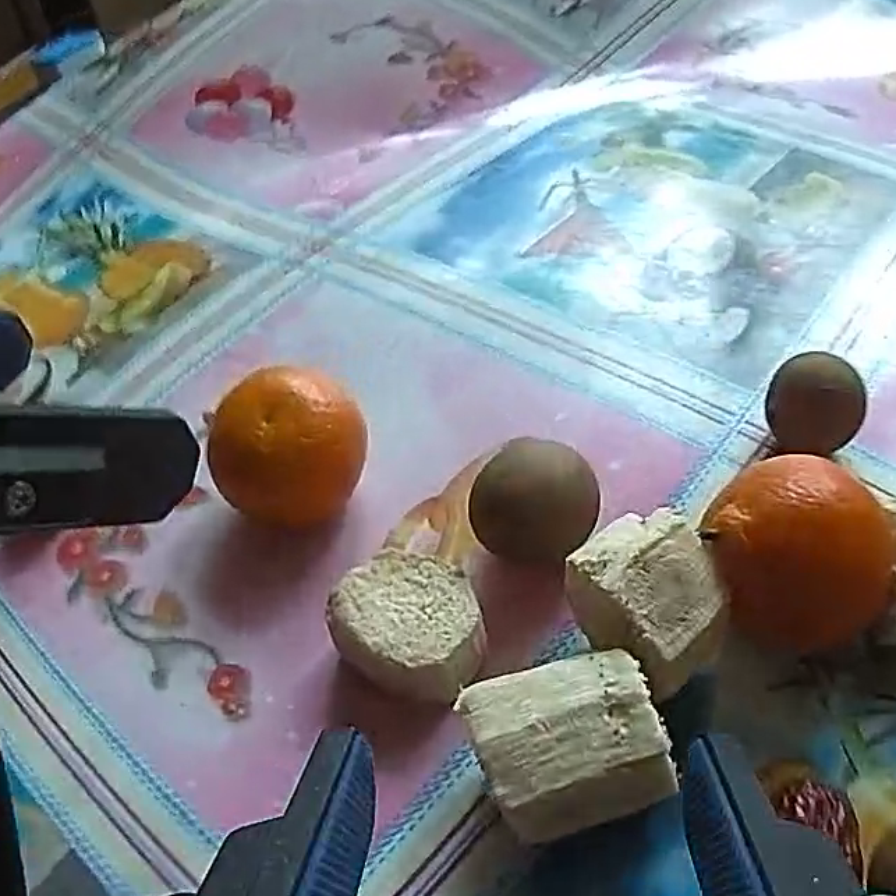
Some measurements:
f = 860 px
width across the pale sugarcane chunk at 574,751 (metres):
0.027
the pale sugarcane chunk at 574,751 camera range (metres):
0.121
